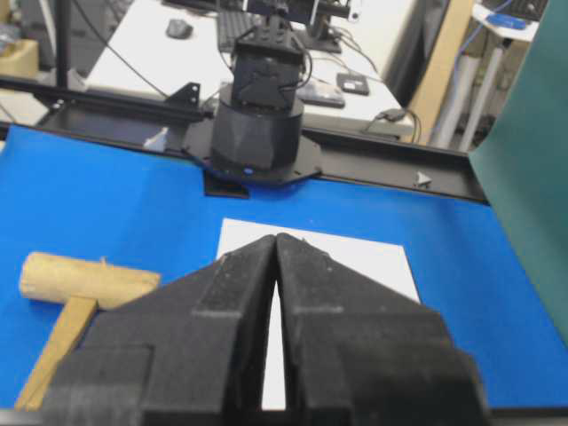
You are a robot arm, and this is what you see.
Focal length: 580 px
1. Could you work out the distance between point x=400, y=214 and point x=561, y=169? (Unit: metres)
My estimate is 0.188 metres.
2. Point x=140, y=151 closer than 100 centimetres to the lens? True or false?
true
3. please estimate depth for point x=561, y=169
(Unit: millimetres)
I'd estimate 556 millimetres.
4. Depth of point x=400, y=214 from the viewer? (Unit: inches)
I'd say 27.1 inches.
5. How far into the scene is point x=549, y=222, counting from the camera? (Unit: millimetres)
That's 567 millimetres.
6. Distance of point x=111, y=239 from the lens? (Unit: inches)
Its depth is about 21.4 inches.
